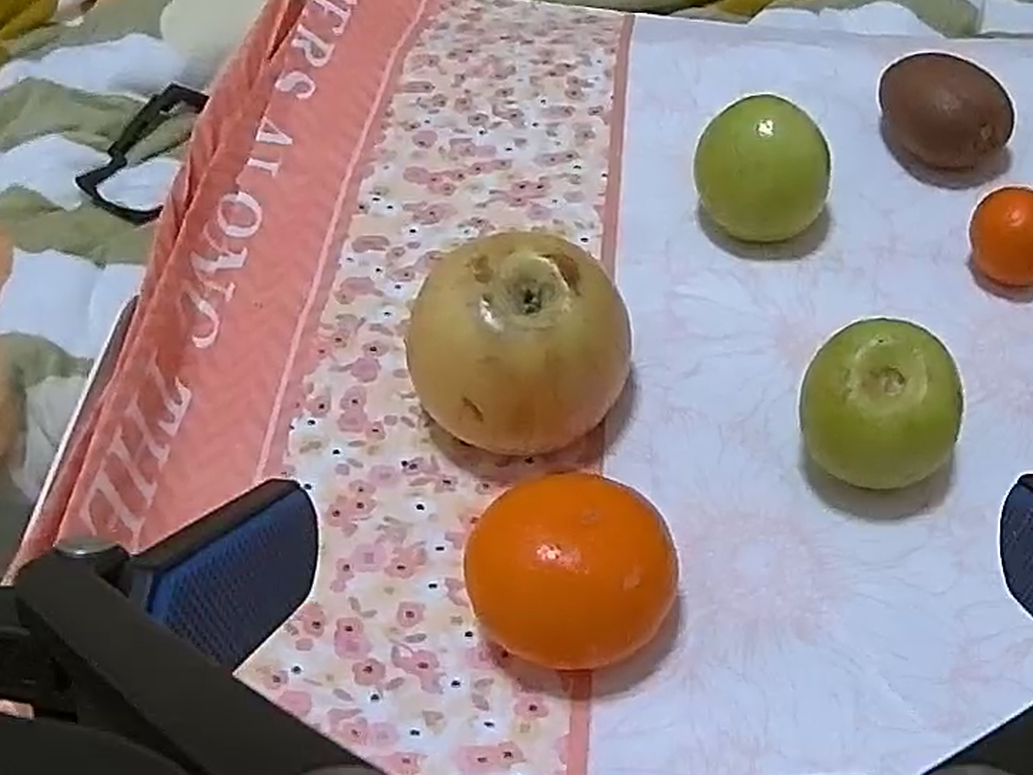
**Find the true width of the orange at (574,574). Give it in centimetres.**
5.7cm

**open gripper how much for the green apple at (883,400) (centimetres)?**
5.0cm

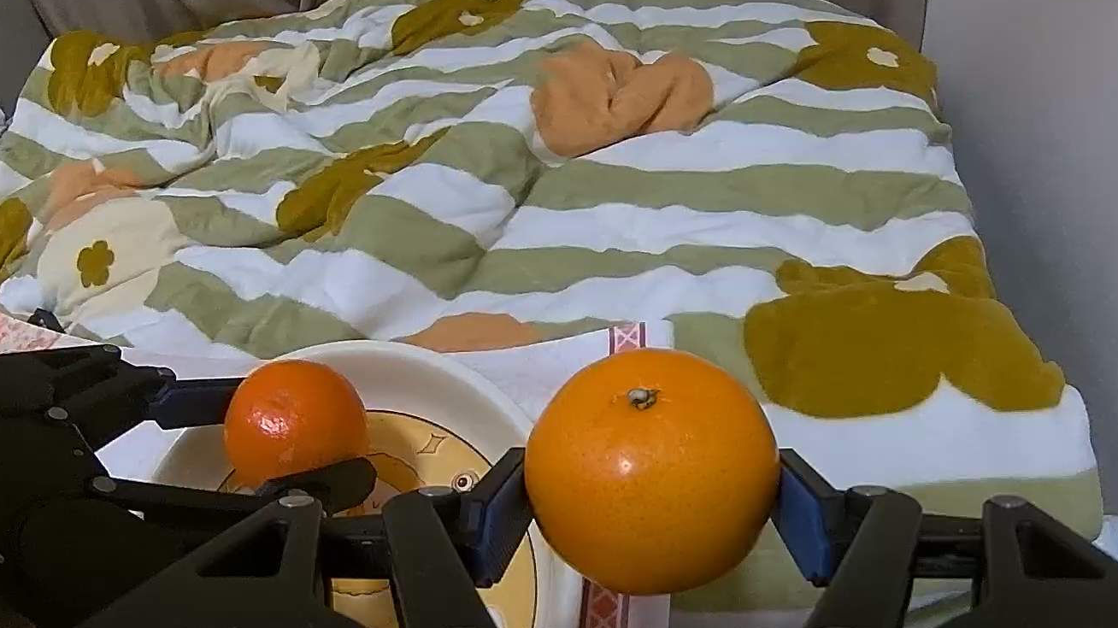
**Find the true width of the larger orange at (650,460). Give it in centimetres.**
4.9cm

